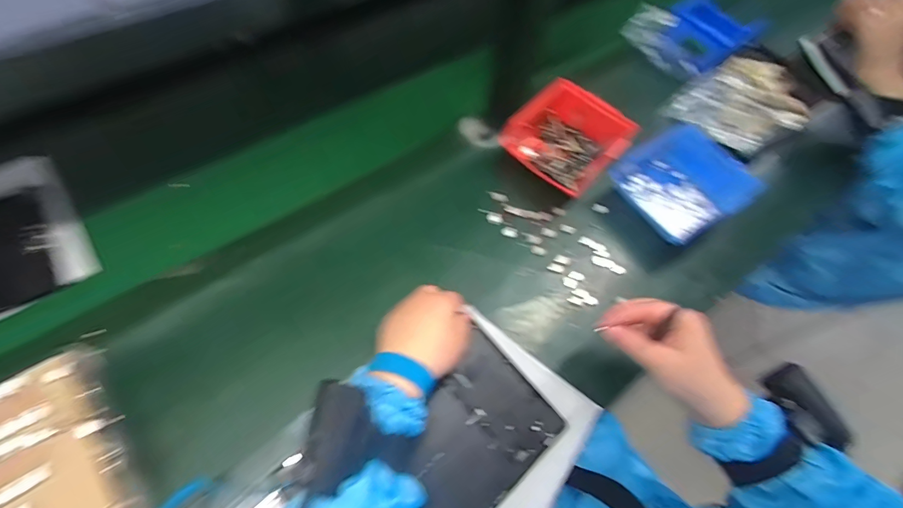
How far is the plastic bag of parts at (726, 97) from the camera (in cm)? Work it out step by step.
Edge pixels: (667, 118), (765, 55)
True size: about 17.7 cm
Apparent size = sqrt((765 - 667)^2 + (118 - 55)^2) = 117 px
Focal length: about 400 px
Depth = focal length * true size / apparent size = 400 * 17.7 / 117 = 60.5 cm
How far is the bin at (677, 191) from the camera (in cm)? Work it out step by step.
Edge pixels: (646, 141), (722, 219)
True size: about 14.2 cm
Apparent size = sqrt((722 - 646)^2 + (219 - 141)^2) = 109 px
Depth = focal length * true size / apparent size = 400 * 14.2 / 109 = 52.1 cm
